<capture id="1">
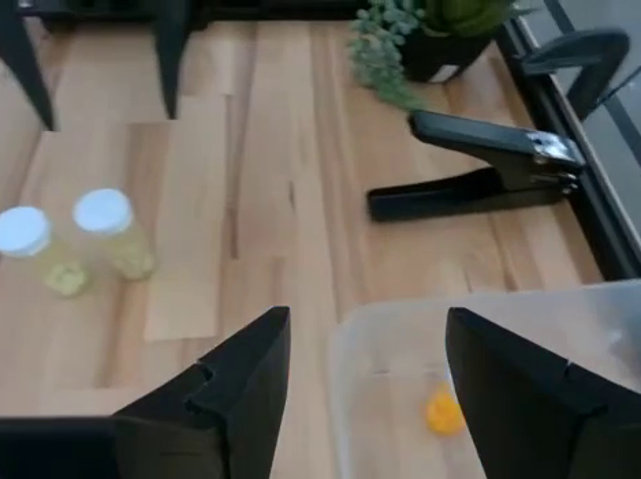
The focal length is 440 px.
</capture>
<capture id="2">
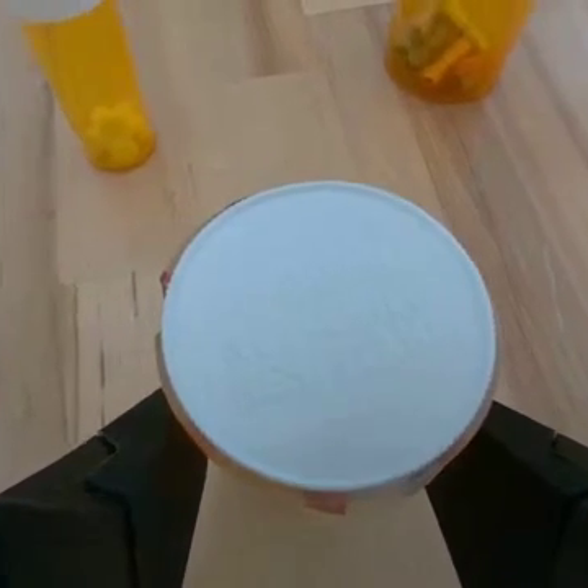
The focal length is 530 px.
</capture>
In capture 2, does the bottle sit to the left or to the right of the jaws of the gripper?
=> right
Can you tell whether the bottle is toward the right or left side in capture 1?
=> left
